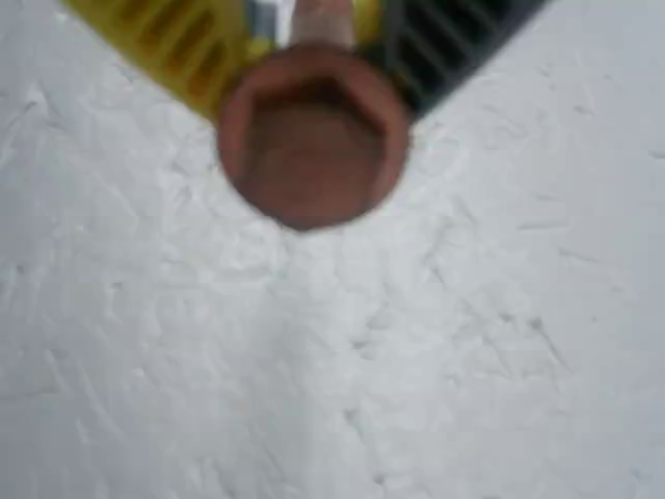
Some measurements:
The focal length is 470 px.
> 100 mm — is pixel (x=52, y=127) closer than that to the camera? Write 1 for yes and 0 for no.
0
> 120 mm — is pixel (x=43, y=117) closer than that to the camera? Write 1 for yes and 0 for no.
0
> 94 mm — is pixel (x=16, y=130) closer than that to the camera? Write 1 for yes and 0 for no.
0
> 500 mm — is pixel (x=53, y=120) closer than that to the camera? Write 1 for yes and 0 for no.
1
> 90 mm — is pixel (x=64, y=154) closer than that to the camera? Write 1 for yes and 0 for no.
0
